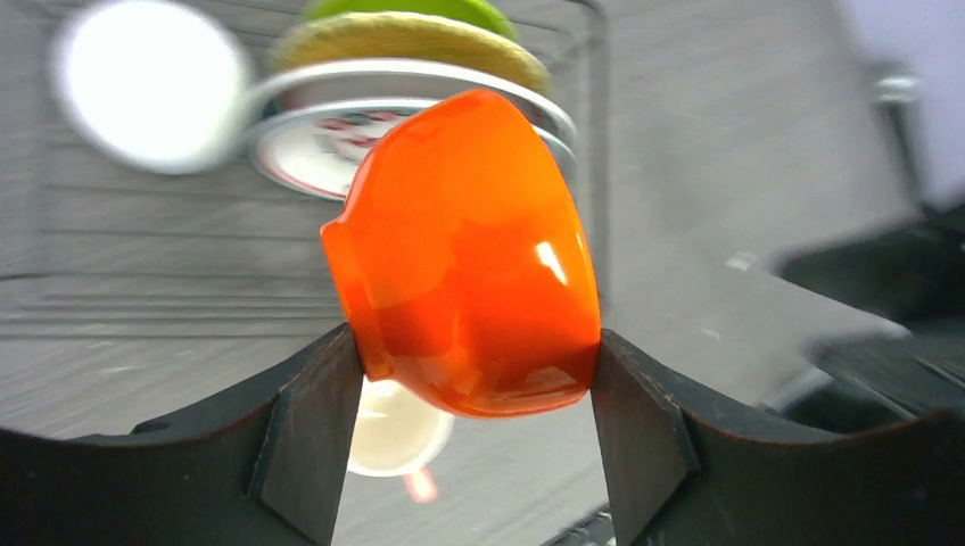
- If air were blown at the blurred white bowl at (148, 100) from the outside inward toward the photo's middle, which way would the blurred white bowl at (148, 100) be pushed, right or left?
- right
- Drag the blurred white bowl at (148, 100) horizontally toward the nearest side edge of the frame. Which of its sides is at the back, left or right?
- right
